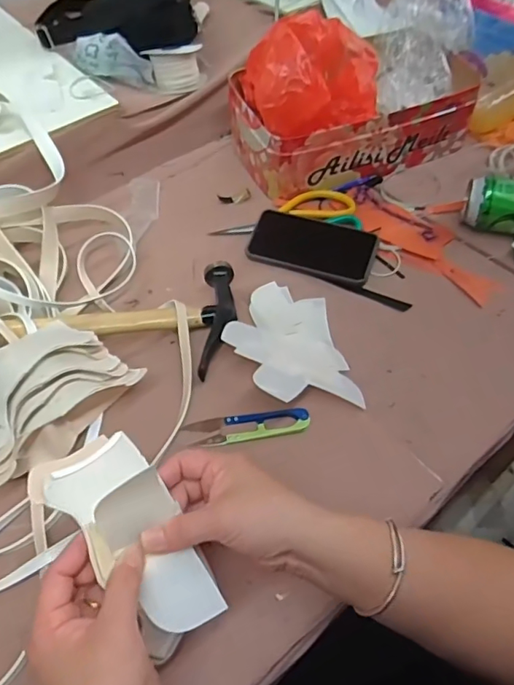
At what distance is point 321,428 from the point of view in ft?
1.604

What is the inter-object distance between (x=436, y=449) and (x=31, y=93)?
0.675 m

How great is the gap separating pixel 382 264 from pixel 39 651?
1.703 feet

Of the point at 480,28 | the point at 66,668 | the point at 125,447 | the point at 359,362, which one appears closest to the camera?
the point at 66,668

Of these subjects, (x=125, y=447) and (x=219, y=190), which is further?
(x=219, y=190)

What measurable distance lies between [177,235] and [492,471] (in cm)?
85.6

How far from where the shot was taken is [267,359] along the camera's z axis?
505mm

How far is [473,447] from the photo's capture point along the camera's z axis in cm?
50.0

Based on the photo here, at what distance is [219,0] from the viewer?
878 mm

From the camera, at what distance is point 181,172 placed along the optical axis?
2.495 feet

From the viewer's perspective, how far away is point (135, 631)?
310 mm

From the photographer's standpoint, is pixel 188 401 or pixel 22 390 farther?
pixel 188 401

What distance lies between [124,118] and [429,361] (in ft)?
1.696

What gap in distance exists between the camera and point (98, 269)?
0.656 m

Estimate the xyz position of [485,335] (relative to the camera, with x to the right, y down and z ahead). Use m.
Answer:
(0.251, -0.008, 0.574)

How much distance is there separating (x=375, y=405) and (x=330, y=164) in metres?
0.340

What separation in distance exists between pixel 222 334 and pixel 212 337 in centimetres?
1.2

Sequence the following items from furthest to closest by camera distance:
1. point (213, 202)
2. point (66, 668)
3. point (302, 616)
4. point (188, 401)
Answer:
point (213, 202) > point (188, 401) > point (302, 616) > point (66, 668)

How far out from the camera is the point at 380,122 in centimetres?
66.8

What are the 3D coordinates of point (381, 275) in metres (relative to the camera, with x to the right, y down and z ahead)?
(0.152, -0.082, 0.638)

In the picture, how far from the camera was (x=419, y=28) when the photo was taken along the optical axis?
74.2 cm

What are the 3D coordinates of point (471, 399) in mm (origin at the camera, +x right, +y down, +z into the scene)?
(220, 59, 536)
